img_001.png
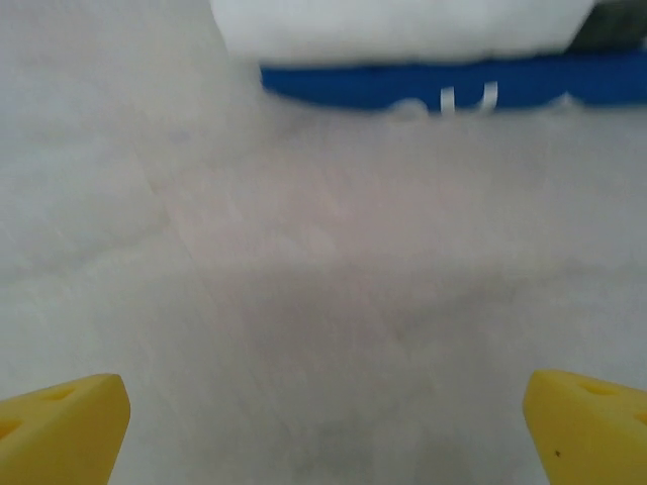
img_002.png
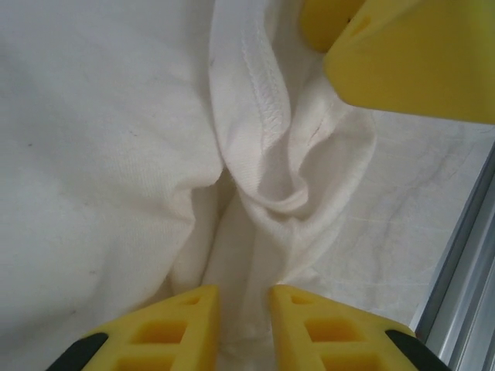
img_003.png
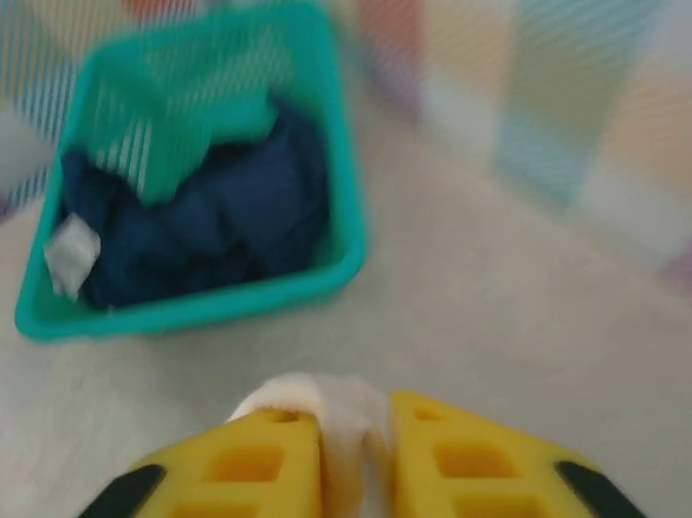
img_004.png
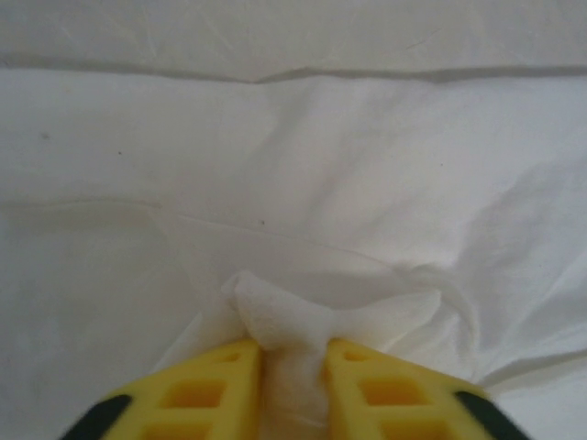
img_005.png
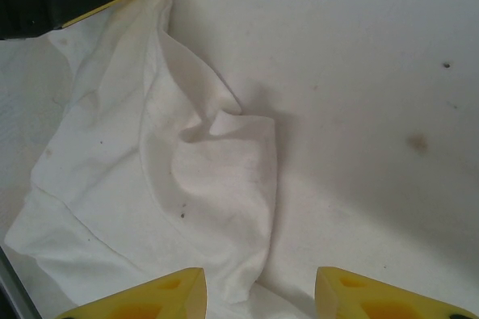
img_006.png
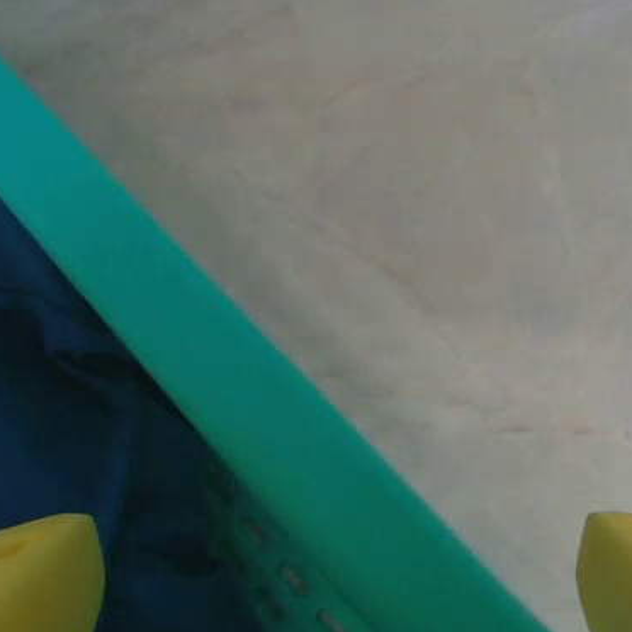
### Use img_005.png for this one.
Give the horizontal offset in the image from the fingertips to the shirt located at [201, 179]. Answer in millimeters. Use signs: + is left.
28

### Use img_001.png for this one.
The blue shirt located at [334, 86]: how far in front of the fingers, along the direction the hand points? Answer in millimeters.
147

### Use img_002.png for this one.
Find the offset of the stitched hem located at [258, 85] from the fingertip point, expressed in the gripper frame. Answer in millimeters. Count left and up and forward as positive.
[-4, 60, 22]

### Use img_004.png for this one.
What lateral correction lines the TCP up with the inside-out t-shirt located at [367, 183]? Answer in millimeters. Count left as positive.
-26

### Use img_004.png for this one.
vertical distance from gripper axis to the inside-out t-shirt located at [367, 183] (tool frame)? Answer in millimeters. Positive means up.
30

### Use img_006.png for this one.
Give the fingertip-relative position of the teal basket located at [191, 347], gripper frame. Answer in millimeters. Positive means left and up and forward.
[18, 32, 1]

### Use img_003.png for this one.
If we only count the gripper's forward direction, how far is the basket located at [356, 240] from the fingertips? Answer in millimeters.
219

